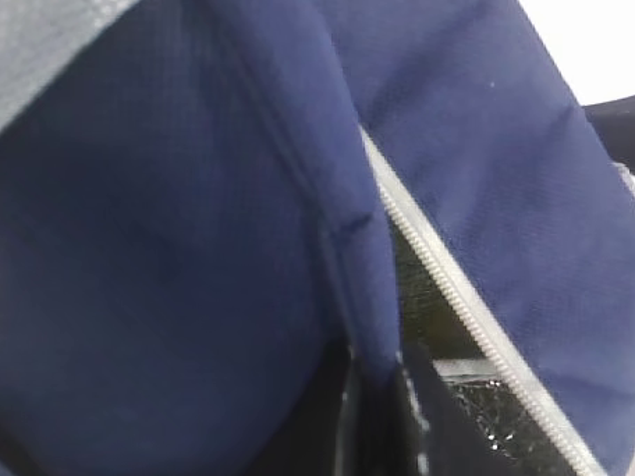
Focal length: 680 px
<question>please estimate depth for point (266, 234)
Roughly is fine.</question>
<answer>11 centimetres</answer>
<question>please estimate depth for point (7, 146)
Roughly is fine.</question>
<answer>10 centimetres</answer>
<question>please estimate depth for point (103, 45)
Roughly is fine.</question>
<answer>10 centimetres</answer>
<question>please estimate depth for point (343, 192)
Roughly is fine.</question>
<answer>10 centimetres</answer>
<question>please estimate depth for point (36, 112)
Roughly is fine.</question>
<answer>10 centimetres</answer>
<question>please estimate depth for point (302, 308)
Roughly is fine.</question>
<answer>11 centimetres</answer>
